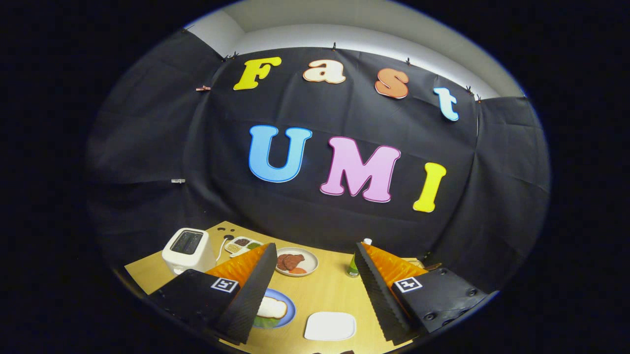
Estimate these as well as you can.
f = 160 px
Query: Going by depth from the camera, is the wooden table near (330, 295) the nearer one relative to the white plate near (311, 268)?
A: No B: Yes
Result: B
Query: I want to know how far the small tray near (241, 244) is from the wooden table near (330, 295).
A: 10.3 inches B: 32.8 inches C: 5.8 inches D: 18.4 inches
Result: D
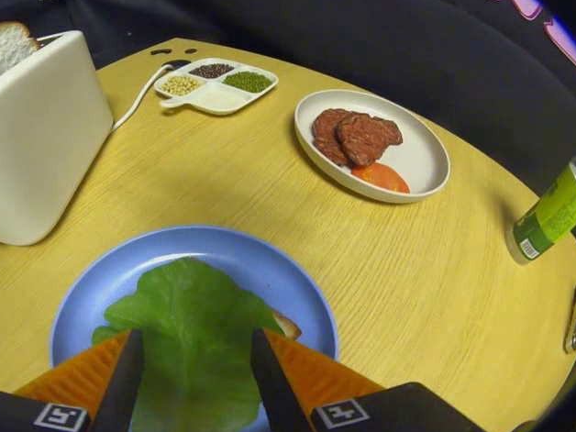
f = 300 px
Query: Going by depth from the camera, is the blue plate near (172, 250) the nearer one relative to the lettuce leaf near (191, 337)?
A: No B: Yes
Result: A
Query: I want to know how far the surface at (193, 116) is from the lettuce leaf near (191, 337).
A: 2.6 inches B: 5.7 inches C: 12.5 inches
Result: C
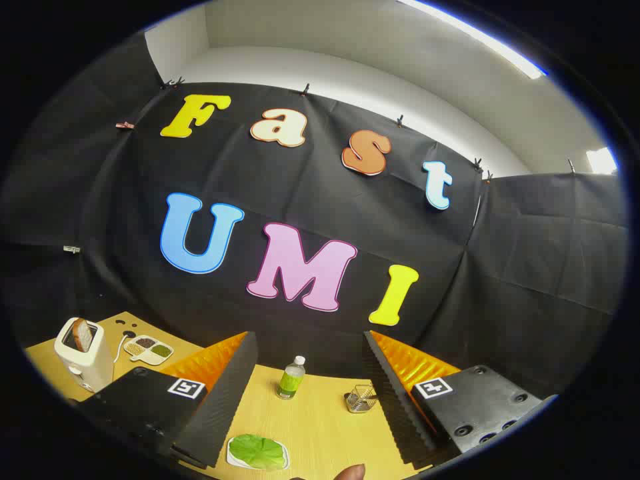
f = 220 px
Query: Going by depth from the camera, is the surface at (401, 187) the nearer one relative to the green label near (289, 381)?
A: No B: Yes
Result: A
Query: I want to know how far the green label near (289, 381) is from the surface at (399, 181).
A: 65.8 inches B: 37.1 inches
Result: B
